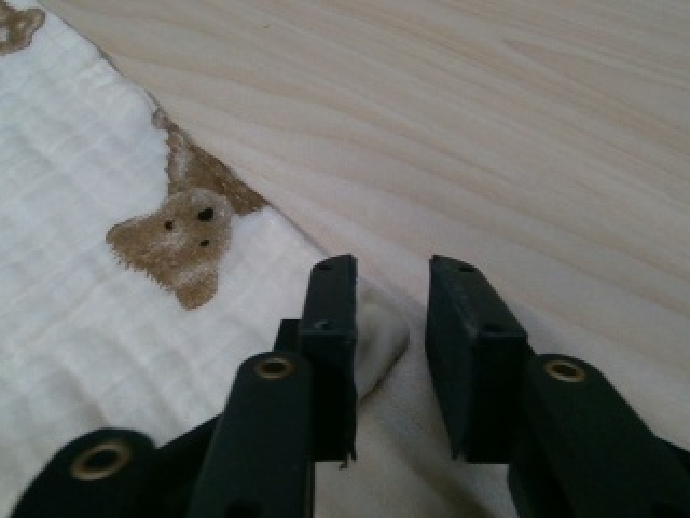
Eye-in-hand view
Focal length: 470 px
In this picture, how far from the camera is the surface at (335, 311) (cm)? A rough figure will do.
8cm.
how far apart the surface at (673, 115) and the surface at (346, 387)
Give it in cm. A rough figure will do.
14cm.
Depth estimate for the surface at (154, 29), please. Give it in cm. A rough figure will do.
18cm.
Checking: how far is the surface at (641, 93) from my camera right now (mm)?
146mm.
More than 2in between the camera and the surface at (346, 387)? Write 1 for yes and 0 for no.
1
